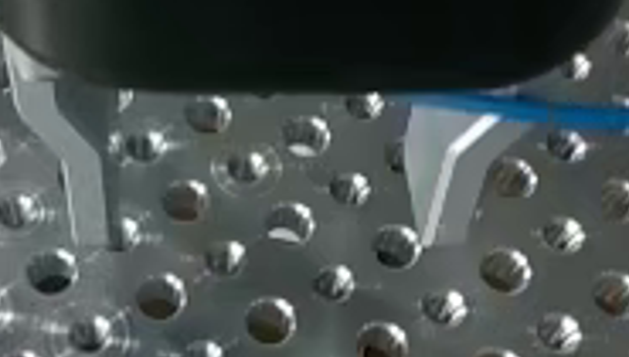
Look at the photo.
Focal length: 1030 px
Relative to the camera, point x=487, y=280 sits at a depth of 20 cm.
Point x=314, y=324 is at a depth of 18 cm.
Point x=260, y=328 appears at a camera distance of 19 cm.
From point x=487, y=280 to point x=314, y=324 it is 4 cm.
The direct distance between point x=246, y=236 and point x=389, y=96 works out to 4 cm.
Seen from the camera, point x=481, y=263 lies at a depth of 20 cm.
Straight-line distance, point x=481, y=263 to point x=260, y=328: 4 cm.
